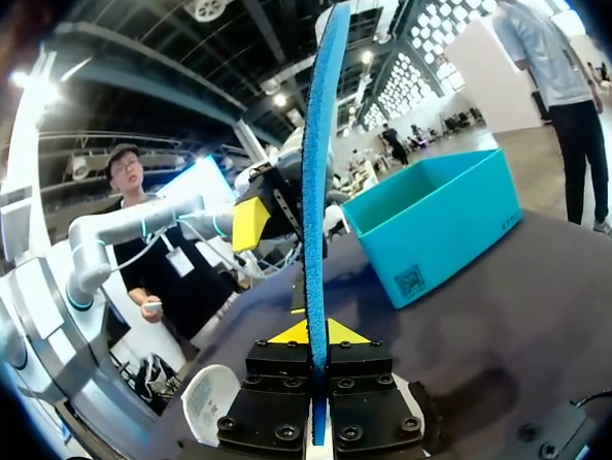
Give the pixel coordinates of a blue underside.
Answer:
[321,172]

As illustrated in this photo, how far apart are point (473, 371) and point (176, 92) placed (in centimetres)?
588.2

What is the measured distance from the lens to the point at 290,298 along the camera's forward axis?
0.619m

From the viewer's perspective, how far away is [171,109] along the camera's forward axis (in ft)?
13.319

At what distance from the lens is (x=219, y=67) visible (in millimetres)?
3981

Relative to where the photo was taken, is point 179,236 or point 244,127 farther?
point 244,127

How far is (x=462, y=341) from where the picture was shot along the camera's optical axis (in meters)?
0.177

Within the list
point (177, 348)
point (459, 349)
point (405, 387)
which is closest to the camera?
point (405, 387)

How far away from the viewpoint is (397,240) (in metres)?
0.278

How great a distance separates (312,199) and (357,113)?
28.495 feet

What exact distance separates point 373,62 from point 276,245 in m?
7.187

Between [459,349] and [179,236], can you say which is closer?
[459,349]

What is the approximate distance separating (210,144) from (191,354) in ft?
20.274

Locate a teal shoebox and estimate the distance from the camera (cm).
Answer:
(440,215), 26.5 cm

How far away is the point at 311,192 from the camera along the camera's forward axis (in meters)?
0.066

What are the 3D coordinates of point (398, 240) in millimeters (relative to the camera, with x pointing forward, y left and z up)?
(278, -126, -14)

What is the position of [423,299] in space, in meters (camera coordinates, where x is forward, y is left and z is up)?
(0.288, -0.182, -0.107)

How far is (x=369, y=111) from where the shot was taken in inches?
283.64

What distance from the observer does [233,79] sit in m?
4.683
